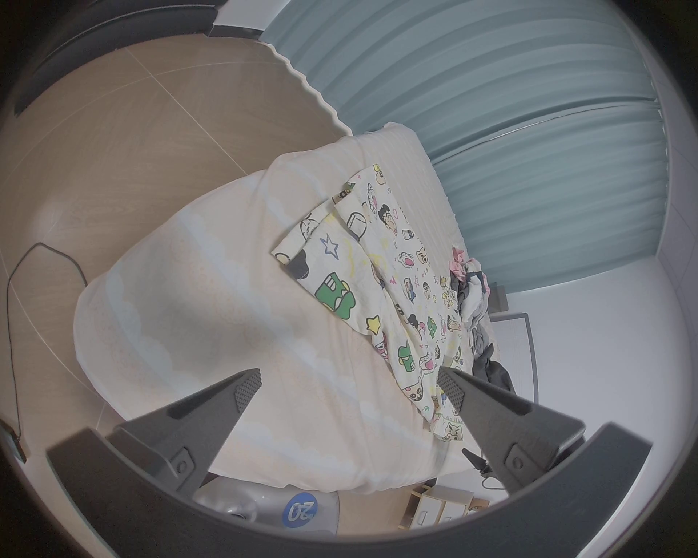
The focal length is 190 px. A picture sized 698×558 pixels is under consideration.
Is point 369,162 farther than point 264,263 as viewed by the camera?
Yes

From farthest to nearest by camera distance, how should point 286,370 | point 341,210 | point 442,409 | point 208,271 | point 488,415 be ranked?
point 442,409
point 341,210
point 286,370
point 208,271
point 488,415

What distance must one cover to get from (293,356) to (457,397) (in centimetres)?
12.3

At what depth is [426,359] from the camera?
29.7 cm

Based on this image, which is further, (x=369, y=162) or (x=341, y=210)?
(x=369, y=162)

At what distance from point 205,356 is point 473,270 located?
0.89 meters

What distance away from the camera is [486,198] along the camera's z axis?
120.7 centimetres

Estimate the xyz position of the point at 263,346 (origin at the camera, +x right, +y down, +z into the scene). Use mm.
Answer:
(-64, 51, 132)

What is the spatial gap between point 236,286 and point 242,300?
12mm

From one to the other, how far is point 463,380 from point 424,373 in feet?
0.94

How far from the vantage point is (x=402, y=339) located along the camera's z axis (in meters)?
0.26

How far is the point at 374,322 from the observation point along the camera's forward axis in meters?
0.20

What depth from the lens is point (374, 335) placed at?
0.690 feet

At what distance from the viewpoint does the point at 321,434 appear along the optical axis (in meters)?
0.15

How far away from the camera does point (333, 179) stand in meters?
0.26

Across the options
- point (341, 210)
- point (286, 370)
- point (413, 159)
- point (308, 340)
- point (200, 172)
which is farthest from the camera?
point (413, 159)

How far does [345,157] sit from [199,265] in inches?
11.80

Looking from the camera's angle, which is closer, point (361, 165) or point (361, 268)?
point (361, 268)

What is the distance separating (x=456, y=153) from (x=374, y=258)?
4.559ft

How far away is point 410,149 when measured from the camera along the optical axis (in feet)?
2.36

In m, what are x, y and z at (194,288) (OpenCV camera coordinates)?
(-0.105, 0.006, 0.108)

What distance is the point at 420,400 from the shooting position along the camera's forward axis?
10.52 inches

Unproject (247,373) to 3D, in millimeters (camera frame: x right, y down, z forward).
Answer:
(-50, 47, 81)
